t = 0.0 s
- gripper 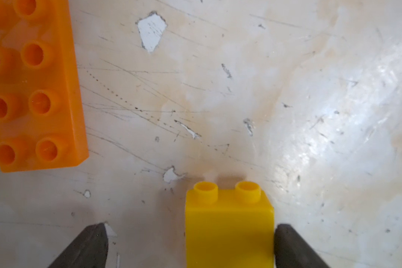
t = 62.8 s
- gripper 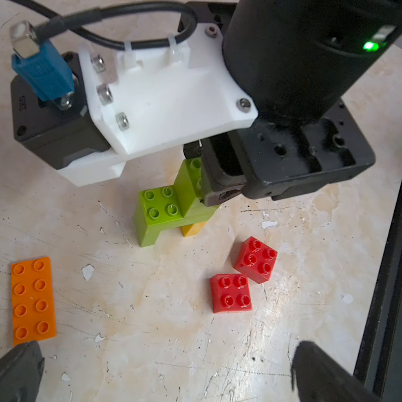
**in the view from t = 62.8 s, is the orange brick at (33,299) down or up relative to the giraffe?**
down

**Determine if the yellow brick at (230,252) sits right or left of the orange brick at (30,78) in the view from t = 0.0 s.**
right

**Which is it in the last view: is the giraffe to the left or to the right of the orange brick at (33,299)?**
right

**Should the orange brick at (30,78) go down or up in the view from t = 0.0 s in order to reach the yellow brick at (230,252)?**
down

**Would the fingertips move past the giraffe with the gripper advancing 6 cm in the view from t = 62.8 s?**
No

